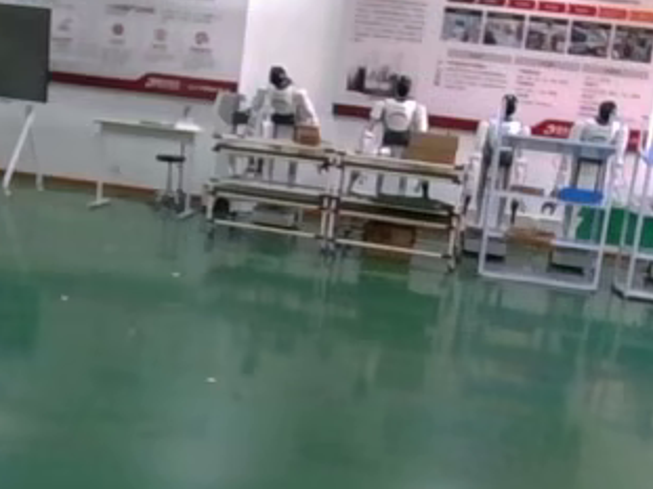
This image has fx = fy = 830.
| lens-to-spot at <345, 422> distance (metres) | 3.04 |
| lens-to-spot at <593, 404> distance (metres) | 3.58 |
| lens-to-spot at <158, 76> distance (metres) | 6.96 |
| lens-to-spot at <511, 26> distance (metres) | 6.50 |
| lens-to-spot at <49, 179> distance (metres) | 7.16 |
